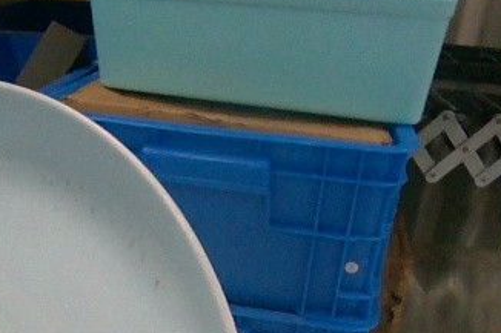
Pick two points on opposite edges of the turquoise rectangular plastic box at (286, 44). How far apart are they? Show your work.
Real span ≈ 29.9 cm
Opposite edges: (96, 29), (436, 56)
Apparent span = √((436 - 96)² + (56 - 29)²) = 341 px
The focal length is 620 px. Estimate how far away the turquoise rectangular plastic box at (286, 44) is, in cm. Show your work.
Depth = focal length · real span / apparent span = 620 · 29.9 / 341 = 54.4 cm
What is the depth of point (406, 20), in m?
0.482
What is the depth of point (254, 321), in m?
0.553
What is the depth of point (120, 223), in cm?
11.9
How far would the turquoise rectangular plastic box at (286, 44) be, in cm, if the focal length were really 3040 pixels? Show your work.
Depth = focal length · real span / apparent span = 3040 · 29.9 / 341 = 266.6 cm
